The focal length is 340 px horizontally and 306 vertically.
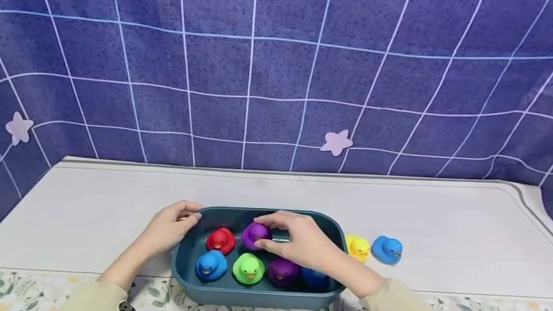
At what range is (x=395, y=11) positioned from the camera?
19.44 inches

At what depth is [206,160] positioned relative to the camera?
722mm

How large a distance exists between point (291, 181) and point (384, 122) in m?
0.220

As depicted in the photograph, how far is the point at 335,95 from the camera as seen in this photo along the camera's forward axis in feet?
2.009

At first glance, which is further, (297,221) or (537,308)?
(537,308)

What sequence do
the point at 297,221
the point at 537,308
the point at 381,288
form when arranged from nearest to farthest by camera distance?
the point at 381,288 < the point at 297,221 < the point at 537,308

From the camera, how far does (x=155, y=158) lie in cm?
70.9

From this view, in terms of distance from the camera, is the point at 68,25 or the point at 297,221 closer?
the point at 297,221

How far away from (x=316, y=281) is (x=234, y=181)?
0.283 meters

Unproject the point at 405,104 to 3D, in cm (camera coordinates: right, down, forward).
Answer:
(22.3, -9.8, 60.9)

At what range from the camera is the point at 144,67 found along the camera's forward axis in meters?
0.573

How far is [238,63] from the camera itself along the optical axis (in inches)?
21.84

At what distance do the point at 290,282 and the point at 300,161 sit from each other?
0.300m

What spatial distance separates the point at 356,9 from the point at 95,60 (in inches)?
16.60

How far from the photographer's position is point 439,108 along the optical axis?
615 mm

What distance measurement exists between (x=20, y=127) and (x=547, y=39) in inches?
35.62

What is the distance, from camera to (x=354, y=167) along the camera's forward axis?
0.731 m

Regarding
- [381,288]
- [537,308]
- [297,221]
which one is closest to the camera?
[381,288]

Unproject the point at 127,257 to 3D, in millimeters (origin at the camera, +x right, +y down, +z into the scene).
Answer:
(-189, 144, 417)

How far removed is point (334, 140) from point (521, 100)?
1.134 feet

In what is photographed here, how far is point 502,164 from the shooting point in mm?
733

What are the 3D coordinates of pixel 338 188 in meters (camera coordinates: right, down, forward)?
(0.127, 0.075, 0.703)
